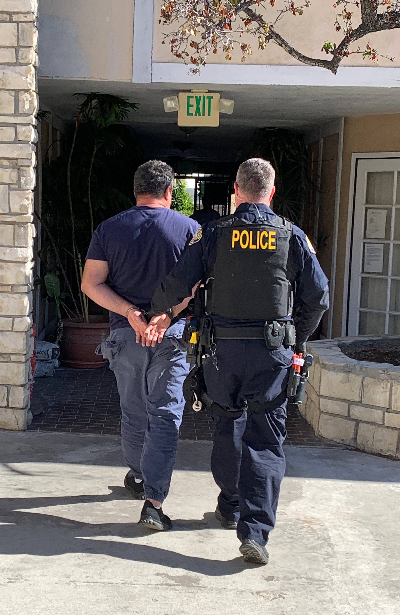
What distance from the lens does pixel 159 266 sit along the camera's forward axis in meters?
3.64

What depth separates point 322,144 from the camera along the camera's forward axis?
8875 mm

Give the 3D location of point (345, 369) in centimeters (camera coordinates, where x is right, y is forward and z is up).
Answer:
(107, 507, -45)

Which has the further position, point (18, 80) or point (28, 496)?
point (18, 80)

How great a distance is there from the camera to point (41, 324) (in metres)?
8.33

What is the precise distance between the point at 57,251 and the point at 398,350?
4.09 meters

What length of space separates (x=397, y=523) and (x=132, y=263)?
200 cm

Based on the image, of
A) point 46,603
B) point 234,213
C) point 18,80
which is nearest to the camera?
point 46,603

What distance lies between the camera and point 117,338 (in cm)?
370

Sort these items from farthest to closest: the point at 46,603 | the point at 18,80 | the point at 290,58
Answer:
the point at 290,58 → the point at 18,80 → the point at 46,603

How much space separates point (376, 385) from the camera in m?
4.93

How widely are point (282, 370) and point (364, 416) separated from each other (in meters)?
1.99

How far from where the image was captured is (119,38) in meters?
6.02

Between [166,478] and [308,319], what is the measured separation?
1.08 metres

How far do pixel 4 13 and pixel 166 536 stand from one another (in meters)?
3.70

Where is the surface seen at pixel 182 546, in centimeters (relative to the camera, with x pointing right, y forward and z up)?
(-8, 332, -115)

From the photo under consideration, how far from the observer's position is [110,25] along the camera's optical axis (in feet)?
19.7

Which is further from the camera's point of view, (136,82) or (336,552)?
(136,82)

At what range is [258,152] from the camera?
9.25 meters

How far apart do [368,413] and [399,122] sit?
3.92 m

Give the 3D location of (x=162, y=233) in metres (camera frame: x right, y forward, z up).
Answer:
(-0.20, 3.62, 0.39)

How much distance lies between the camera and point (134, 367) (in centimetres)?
365
